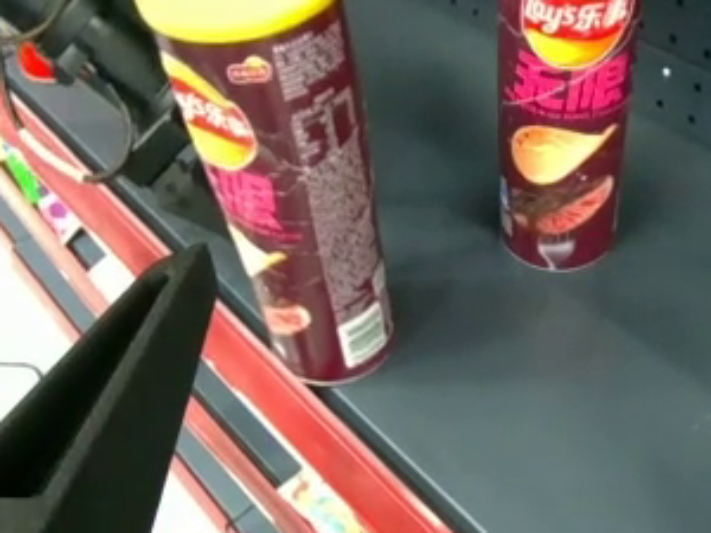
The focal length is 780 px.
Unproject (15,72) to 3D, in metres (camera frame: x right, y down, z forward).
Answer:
(-0.263, -0.151, 0.662)

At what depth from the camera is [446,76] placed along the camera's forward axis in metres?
0.588

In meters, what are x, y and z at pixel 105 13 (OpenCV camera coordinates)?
(-0.124, -0.127, 0.422)

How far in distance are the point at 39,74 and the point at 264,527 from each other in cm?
83.9

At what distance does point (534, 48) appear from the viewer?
339 mm

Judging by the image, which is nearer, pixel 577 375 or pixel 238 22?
pixel 238 22

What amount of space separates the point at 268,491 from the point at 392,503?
1.671 feet

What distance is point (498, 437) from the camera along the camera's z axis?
0.374 m

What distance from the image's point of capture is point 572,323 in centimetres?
41.4

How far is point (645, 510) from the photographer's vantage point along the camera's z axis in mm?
337

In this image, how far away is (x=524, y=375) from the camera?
39.6 cm

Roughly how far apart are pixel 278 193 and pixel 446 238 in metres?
0.184

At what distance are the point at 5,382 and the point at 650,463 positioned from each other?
60.08 inches

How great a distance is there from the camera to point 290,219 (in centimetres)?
32.0

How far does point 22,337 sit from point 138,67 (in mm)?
1396

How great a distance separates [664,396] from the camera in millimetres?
375

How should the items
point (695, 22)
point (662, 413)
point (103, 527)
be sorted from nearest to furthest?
1. point (103, 527)
2. point (662, 413)
3. point (695, 22)

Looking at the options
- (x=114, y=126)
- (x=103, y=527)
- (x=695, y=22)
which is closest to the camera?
(x=103, y=527)

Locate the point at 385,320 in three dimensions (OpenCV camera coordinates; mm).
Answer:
(16, 28, 401)

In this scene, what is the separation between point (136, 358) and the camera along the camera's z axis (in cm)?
9.7

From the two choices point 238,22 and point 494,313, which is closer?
point 238,22

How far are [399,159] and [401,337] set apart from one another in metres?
0.151

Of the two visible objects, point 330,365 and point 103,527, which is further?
point 330,365
